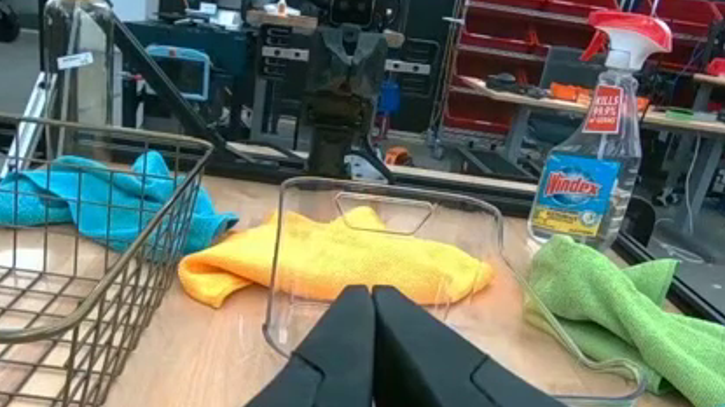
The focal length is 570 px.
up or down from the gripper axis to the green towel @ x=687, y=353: down
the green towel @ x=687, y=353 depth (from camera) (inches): 16.3
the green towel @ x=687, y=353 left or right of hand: right
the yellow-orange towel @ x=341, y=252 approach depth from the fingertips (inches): 14.7
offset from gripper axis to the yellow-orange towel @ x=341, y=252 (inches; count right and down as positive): 0.4, 6.3
